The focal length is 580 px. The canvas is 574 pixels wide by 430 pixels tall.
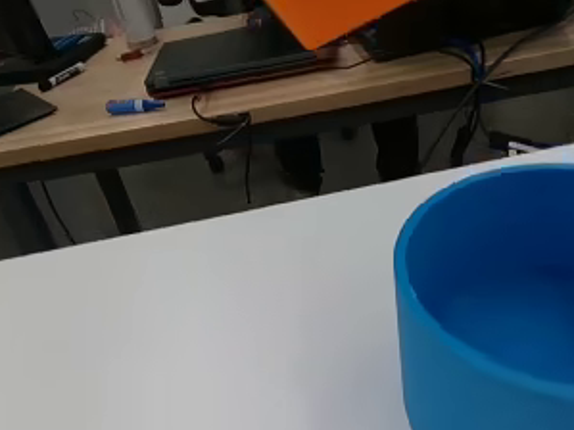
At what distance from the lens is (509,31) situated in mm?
1091

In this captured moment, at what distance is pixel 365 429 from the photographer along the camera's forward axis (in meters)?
0.34

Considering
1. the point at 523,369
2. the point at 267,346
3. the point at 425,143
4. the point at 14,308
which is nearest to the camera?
the point at 523,369

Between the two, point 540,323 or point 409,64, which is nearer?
point 540,323

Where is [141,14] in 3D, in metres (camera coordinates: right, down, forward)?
(-0.337, -0.464, 1.360)

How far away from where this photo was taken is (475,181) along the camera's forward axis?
345 millimetres

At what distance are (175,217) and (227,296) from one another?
1.78 meters

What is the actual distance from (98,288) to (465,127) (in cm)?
77.4

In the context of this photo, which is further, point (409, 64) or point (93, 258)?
point (409, 64)

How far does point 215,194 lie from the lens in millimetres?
2277

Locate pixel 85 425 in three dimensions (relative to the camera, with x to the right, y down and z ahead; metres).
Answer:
(-0.129, 0.135, 0.376)

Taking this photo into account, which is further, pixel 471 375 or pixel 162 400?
pixel 162 400

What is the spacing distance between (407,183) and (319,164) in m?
1.51

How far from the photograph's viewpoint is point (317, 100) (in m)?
1.01

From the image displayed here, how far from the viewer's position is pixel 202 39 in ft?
4.20

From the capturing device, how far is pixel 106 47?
1.49 metres

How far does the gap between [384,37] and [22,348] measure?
85.2cm

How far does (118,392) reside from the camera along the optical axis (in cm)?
39.3

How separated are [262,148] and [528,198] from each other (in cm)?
218.1

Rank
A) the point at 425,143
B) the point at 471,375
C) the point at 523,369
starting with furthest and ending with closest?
the point at 425,143 → the point at 523,369 → the point at 471,375

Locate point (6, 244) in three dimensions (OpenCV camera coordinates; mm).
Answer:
(-707, 75, 1485)

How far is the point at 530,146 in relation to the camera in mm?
997

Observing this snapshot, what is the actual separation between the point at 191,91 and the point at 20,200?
1.271 ft
